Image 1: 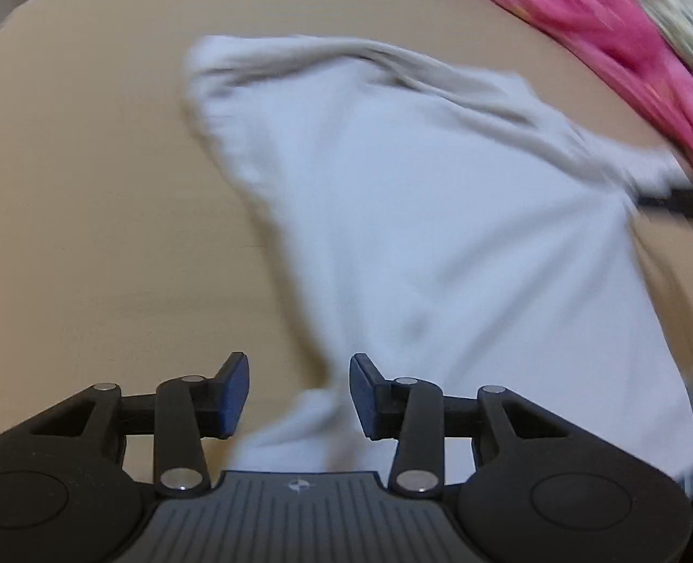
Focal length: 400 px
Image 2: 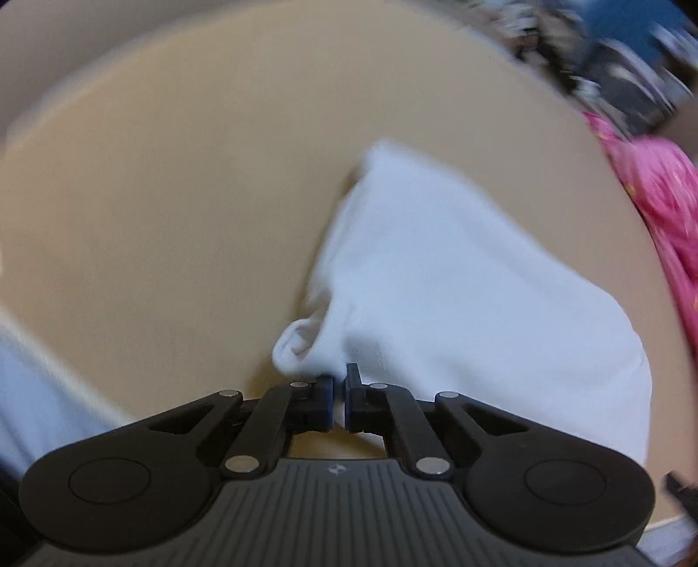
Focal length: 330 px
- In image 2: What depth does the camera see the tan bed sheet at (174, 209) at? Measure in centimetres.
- 22.1 centimeters
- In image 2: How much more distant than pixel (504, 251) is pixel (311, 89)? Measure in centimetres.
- 9.6 centimeters
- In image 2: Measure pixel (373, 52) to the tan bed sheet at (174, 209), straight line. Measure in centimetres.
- 46.5 centimeters
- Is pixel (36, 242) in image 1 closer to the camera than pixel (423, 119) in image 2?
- Yes
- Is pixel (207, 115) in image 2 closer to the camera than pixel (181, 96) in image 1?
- Yes
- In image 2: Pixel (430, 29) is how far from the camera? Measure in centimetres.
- 70.1 centimeters
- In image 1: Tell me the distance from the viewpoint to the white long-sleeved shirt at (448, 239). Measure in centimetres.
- 31.5 centimeters
